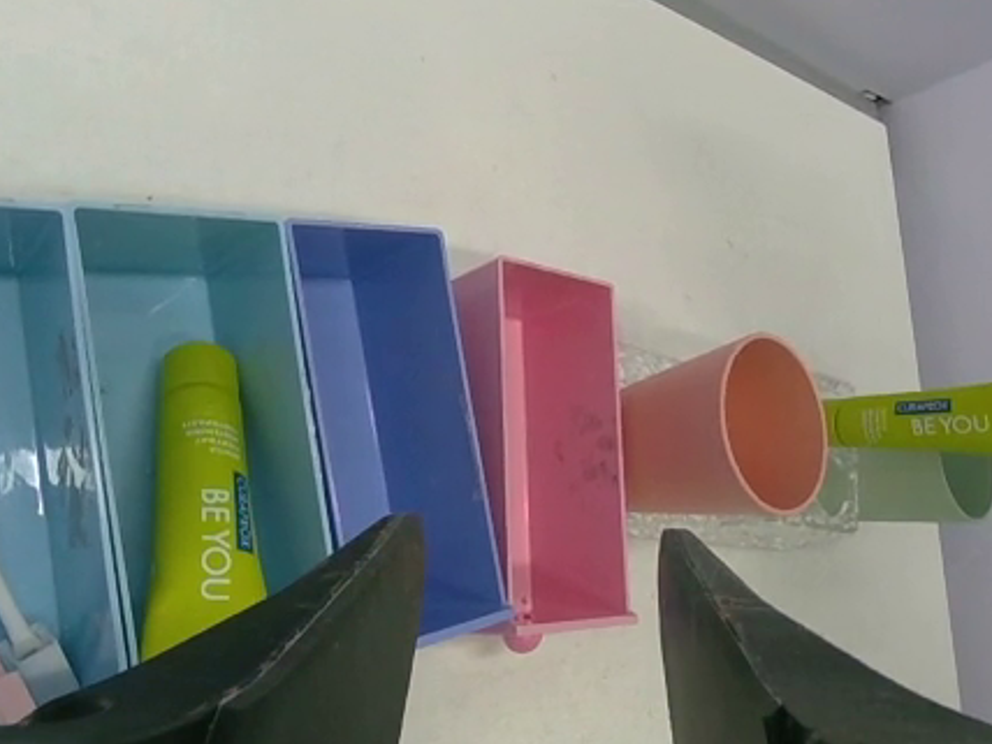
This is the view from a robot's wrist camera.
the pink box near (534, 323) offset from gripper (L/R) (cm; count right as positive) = -1.7
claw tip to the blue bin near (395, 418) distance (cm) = 28.0
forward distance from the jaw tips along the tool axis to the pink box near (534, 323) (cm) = 27.8
